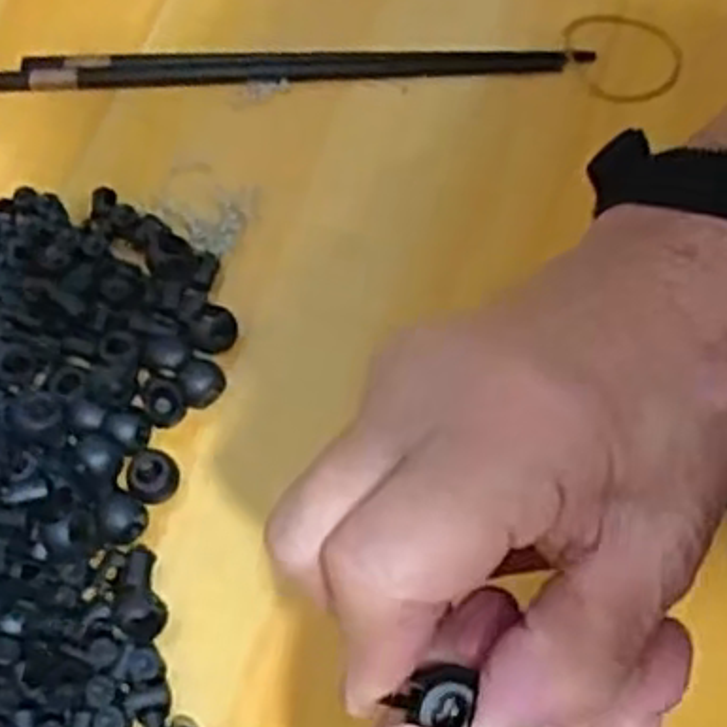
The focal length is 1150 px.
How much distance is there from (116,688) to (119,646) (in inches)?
0.50

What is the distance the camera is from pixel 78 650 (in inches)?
14.45

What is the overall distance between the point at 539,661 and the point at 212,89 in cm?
31.1

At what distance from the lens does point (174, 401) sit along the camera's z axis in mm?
409

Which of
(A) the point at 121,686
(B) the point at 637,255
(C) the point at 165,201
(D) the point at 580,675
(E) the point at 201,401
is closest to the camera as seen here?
(D) the point at 580,675

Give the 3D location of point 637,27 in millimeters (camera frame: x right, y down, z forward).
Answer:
(115, -141, 483)

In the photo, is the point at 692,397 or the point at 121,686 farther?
the point at 121,686

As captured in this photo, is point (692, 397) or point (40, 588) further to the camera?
point (40, 588)

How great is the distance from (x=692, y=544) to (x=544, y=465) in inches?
1.85

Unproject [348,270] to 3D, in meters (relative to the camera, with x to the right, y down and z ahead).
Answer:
(-0.006, -0.035, 0.434)

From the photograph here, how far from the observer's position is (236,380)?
1.371 ft

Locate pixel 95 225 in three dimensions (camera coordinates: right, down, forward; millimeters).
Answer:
(-103, -53, 446)

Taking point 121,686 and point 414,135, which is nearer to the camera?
point 121,686

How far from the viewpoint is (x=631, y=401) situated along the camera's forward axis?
0.23 m

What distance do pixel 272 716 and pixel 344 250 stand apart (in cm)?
17.3

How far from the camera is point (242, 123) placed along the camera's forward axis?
470 millimetres

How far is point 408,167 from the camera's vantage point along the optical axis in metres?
0.45

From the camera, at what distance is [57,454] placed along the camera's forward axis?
0.39 metres

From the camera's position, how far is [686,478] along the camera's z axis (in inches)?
9.41

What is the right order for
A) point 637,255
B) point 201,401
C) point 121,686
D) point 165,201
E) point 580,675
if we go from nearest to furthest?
point 580,675 < point 637,255 < point 121,686 < point 201,401 < point 165,201

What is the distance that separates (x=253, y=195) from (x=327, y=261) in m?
0.04

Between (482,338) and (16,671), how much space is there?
0.689ft

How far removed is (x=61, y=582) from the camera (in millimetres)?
377
